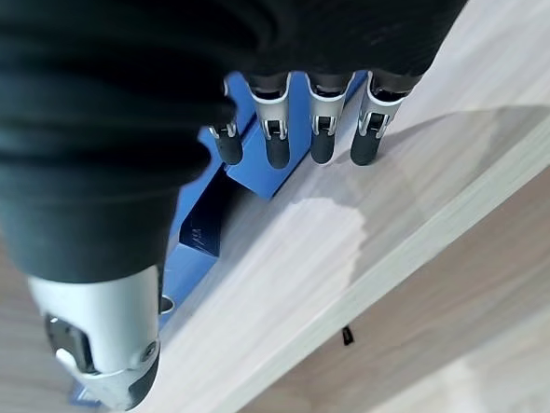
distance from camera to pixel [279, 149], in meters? The camera is 0.161 m from pixel [279, 149].
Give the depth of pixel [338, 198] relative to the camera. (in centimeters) Roughly 17.5 cm.
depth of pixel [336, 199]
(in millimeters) About 176 mm.
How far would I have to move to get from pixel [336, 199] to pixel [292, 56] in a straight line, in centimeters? Straight line: 11.4 cm.
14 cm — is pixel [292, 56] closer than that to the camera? Yes
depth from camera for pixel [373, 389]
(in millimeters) Estimated at 490 mm.
